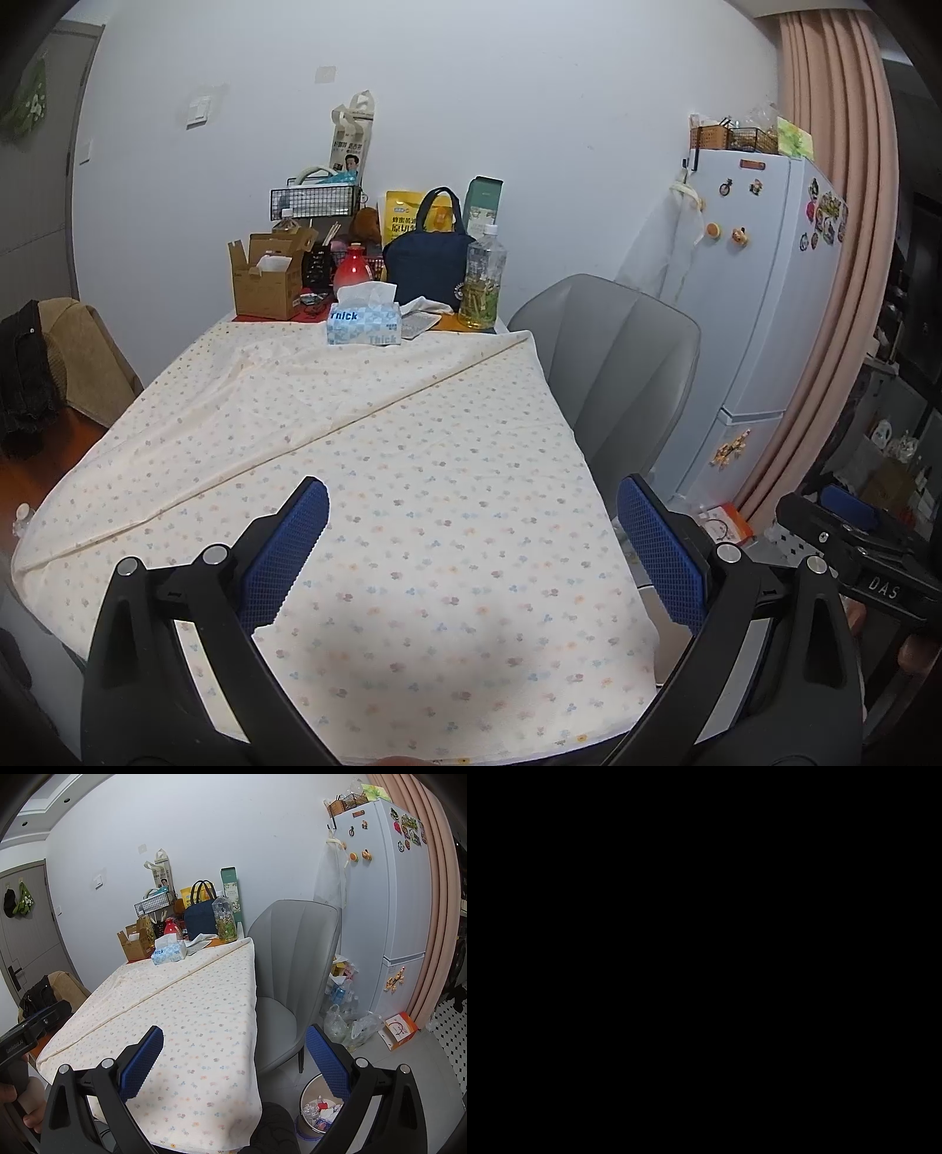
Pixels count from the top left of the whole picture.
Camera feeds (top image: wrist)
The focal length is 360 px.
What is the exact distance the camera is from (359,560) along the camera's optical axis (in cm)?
28.0

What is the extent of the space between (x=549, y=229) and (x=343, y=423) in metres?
0.99

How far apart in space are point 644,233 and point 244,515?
1.39 meters

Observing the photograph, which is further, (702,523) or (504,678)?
(702,523)

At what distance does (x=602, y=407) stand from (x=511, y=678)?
0.64m

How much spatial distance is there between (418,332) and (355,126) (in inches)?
25.59

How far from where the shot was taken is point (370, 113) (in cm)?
84.1

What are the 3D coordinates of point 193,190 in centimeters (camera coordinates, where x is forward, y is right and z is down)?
(85.5, -97.0, -65.4)

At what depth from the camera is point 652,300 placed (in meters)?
0.74

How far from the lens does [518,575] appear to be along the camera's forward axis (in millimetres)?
290

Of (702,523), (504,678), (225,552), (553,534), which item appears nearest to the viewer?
(225,552)

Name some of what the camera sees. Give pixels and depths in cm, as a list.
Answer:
- floral cloth [377, 471]: 38.3 cm
- tissue box [363, 324]: 61.4 cm

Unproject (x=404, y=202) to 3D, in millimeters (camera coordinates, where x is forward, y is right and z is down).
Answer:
(885, -179, -469)

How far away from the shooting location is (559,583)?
284mm

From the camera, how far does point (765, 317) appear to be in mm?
791

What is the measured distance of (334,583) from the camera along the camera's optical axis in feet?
0.83

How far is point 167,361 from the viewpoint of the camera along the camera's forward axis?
1115 millimetres

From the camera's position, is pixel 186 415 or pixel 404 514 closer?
pixel 404 514
